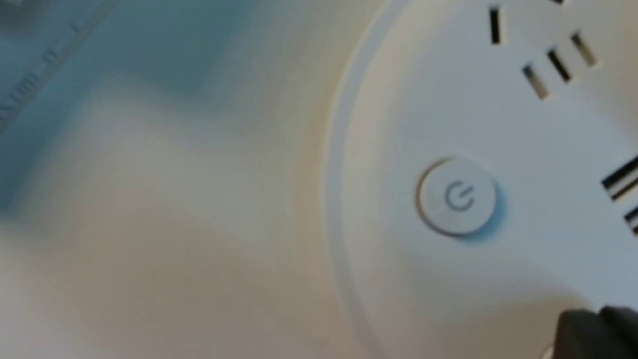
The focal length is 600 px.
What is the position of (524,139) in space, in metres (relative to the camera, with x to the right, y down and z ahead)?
(0.044, -0.008, 0.126)

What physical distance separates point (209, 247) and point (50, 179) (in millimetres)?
38

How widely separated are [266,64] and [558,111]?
6.6cm

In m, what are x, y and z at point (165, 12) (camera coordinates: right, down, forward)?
(-0.035, -0.038, 0.143)

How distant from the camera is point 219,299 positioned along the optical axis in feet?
0.460

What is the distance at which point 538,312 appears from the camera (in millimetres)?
123

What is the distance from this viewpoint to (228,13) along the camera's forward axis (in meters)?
0.143

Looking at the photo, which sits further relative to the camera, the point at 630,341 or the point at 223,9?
the point at 223,9

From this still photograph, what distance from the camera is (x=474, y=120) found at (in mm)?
127

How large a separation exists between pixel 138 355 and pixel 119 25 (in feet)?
0.245

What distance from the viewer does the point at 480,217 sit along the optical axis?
0.125m

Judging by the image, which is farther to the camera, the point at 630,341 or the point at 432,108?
the point at 432,108

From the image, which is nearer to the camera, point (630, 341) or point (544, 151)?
point (630, 341)

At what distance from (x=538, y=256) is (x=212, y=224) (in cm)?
7.3

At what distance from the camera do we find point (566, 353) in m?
0.105

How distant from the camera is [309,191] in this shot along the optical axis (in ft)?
0.464

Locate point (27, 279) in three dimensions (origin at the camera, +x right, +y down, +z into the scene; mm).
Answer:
(-65, 22, 139)

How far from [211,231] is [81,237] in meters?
0.029

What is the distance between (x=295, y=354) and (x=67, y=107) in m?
0.076

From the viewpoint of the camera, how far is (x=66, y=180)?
0.460 feet

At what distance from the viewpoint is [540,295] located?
123 mm
